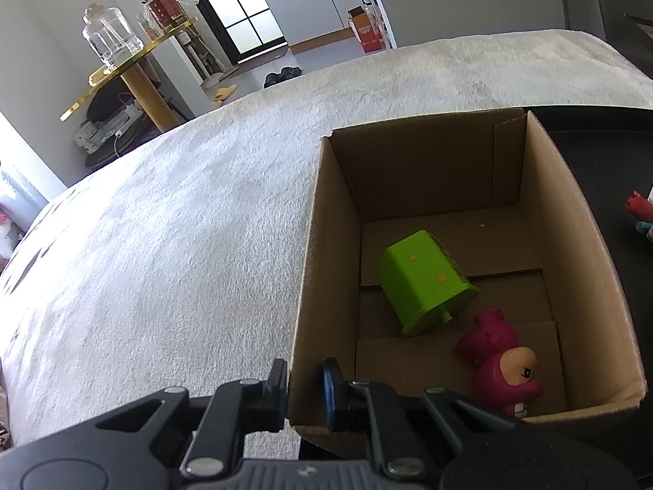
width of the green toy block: 4.4 cm
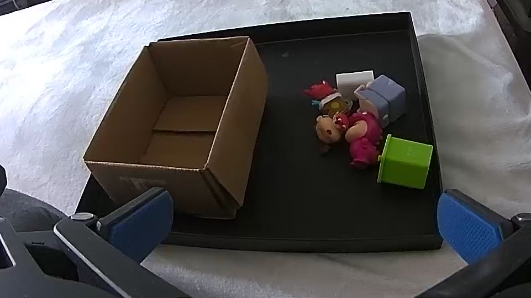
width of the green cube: 4.7 cm
